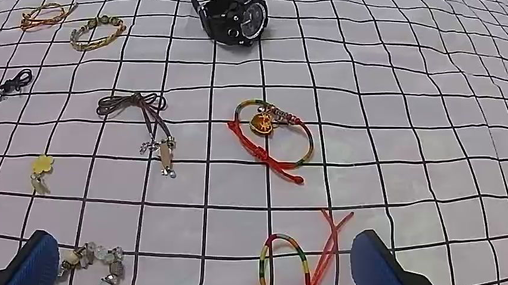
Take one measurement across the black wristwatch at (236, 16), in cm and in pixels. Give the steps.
Real size ≈ 7.5 cm
Edge pixels: (196, 12), (267, 20)
Size in the image = sqrt((267 - 196)^2 + (20 - 12)^2) = 71 px
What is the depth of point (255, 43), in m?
0.373
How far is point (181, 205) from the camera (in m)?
0.270
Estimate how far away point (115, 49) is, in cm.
37.3
